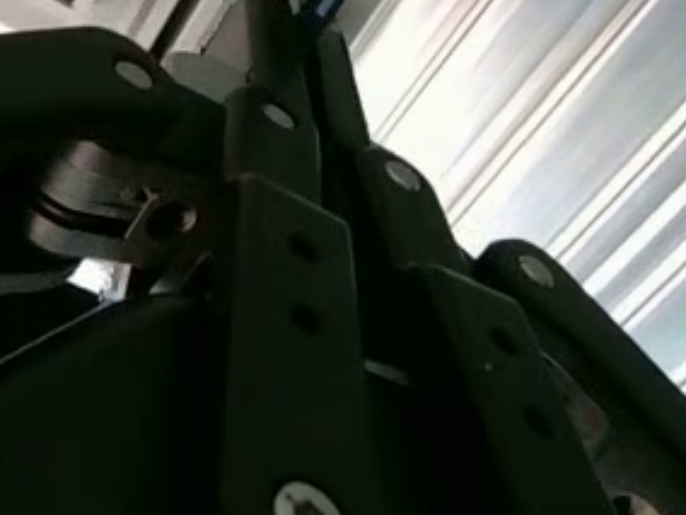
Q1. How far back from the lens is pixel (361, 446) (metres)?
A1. That's 0.080 metres.

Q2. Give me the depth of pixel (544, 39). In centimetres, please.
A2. Around 29.0 centimetres.

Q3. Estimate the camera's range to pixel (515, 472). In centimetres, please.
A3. Estimated at 8.5 centimetres.

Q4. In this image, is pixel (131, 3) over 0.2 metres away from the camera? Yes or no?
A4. Yes

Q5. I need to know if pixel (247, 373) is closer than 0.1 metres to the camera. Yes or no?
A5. Yes

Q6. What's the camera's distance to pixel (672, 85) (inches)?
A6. Close to 12.0 inches.

